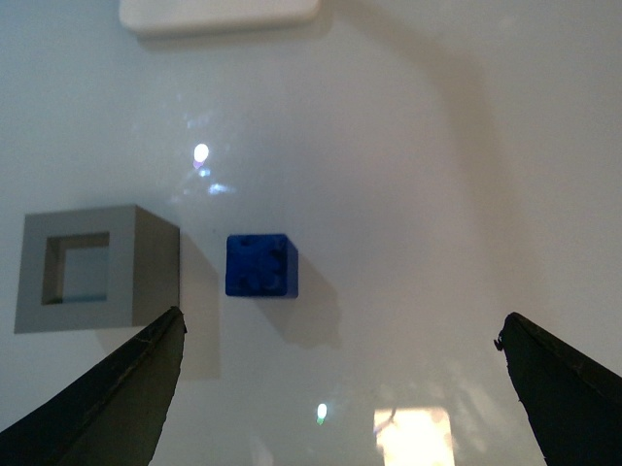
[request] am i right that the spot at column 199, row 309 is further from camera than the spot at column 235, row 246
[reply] yes
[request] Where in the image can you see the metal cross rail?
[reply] no metal cross rail visible
